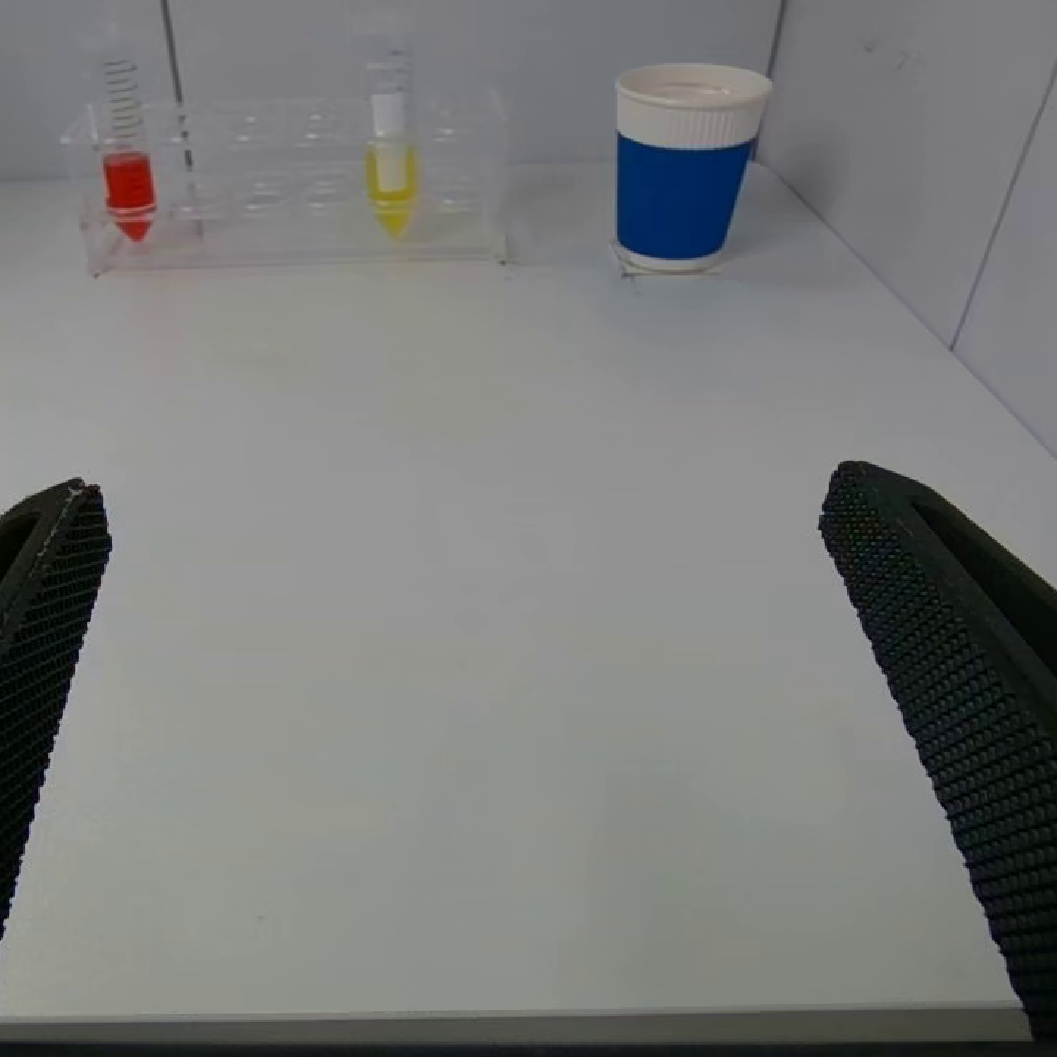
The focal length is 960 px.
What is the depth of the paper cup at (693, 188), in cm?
50.8
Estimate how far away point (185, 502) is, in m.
0.368
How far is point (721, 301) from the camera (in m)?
0.490
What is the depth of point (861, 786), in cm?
25.8
